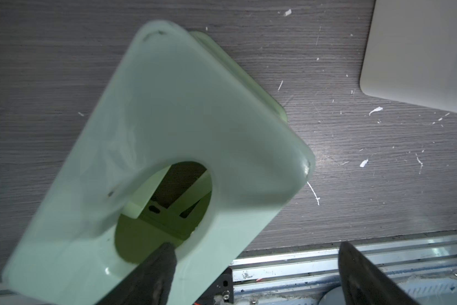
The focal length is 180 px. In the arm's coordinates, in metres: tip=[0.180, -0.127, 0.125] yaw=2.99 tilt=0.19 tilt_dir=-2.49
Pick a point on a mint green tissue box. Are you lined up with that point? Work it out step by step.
Mint green tissue box: pixel (182, 119)
Going straight down, the gripper lands at: (248, 232)
Offset right in the image ≈ -0.030 m
Offset up in the image ≈ 0.064 m
Image right, in the arm's axes = (cos(yaw), sin(yaw)) = (cos(2.99), sin(2.99)) = (-0.989, 0.151)
Image up, in the arm's axes = (-sin(yaw), cos(yaw)) = (-0.151, -0.989)
Move = offset right · image right + offset up · image up = -0.030 · (-0.989, 0.151) + 0.064 · (-0.151, -0.989) = (0.020, -0.068) m
Target = tip + move = (0.180, -0.127) + (0.020, -0.068) = (0.200, -0.195) m
Length of the move = √(0.020² + (-0.068)²) = 0.071 m
Lined up (within 0.02 m)? 0.071 ≥ 0.02, so no
